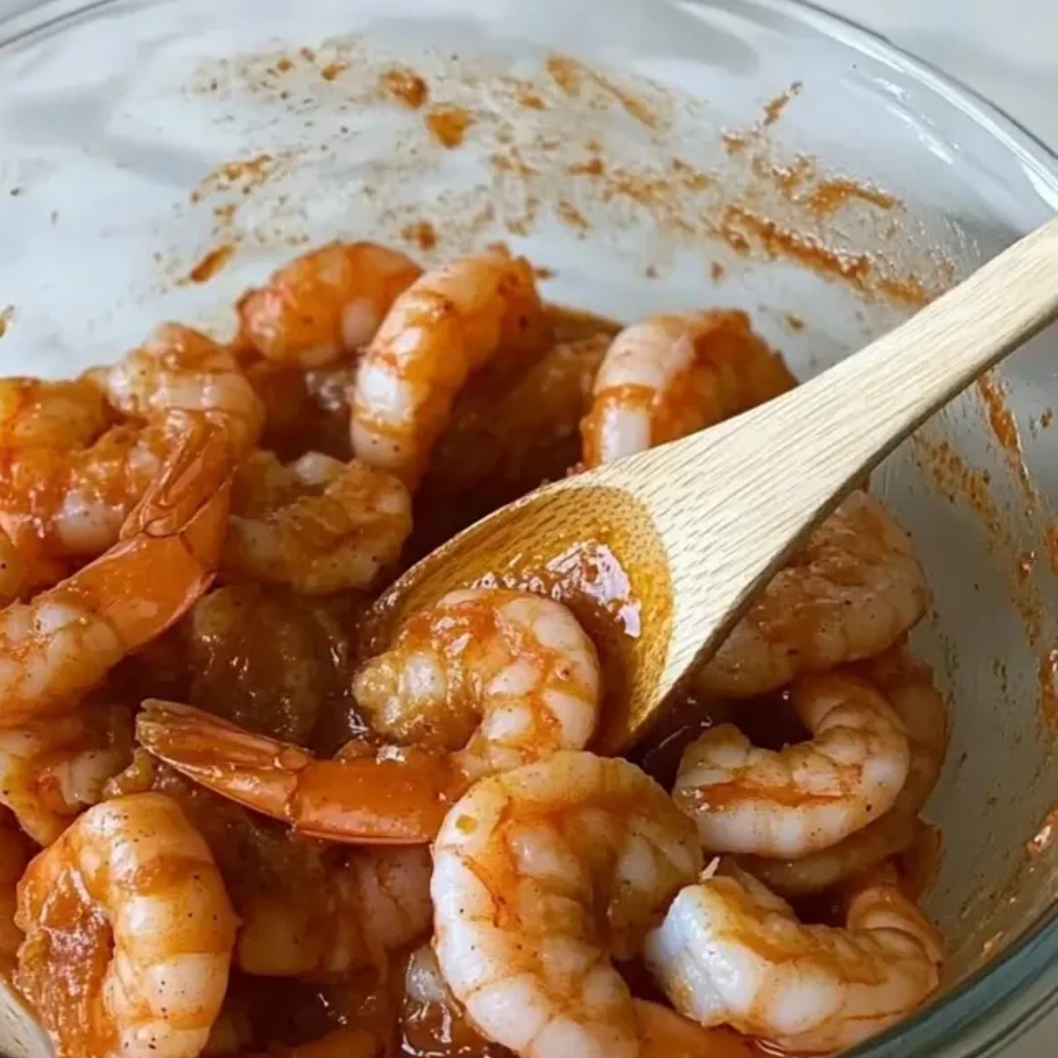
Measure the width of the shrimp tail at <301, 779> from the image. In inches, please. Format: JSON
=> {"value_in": 0.4}
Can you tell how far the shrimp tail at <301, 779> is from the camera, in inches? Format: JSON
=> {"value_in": 16.9}
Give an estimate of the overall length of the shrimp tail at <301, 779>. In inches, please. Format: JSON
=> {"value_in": 1.9}
